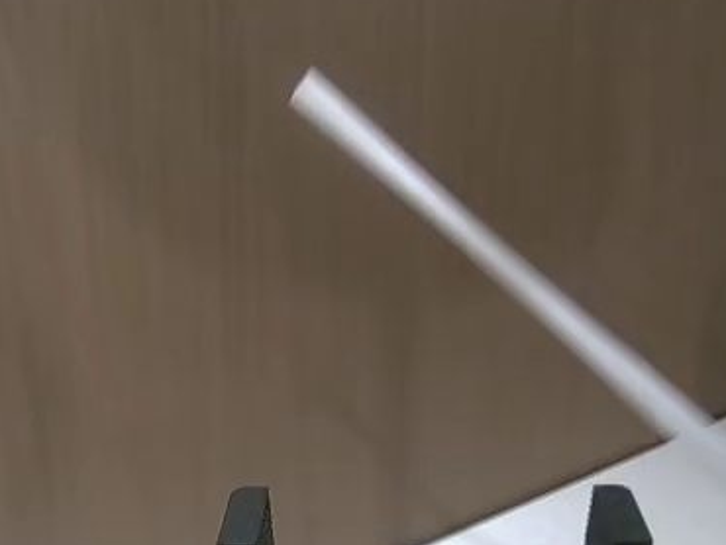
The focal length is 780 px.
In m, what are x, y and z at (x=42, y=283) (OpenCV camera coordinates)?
(-0.125, 0.005, 0.309)

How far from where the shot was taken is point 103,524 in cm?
34.8

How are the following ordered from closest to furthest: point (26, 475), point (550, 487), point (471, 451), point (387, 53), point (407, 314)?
point (26, 475) < point (387, 53) < point (407, 314) < point (471, 451) < point (550, 487)

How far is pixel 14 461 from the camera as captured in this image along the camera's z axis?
12.55 inches

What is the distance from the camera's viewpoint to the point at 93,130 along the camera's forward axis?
0.307 m

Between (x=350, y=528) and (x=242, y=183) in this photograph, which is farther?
(x=350, y=528)

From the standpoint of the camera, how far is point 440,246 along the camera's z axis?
16.92 inches

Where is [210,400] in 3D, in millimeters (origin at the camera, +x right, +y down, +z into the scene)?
(-72, 61, 367)

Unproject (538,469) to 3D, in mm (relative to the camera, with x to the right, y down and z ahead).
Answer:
(125, 140, 535)

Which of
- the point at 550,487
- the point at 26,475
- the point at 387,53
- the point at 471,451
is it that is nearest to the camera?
the point at 26,475

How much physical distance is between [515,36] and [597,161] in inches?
4.40

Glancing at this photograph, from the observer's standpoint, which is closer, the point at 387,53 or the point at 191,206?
the point at 191,206

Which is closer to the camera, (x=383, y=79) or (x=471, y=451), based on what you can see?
(x=383, y=79)

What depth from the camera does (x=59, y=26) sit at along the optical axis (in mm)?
292

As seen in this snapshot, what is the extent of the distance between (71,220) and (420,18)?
0.193m

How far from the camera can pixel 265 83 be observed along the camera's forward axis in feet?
1.135

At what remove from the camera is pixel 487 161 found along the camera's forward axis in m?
0.441

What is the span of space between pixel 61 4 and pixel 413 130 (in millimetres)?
175

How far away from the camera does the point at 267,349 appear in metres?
0.379

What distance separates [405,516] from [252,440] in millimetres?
131

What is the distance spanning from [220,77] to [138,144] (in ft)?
0.148

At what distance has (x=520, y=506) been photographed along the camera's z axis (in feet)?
1.738

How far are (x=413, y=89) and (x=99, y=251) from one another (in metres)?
0.174
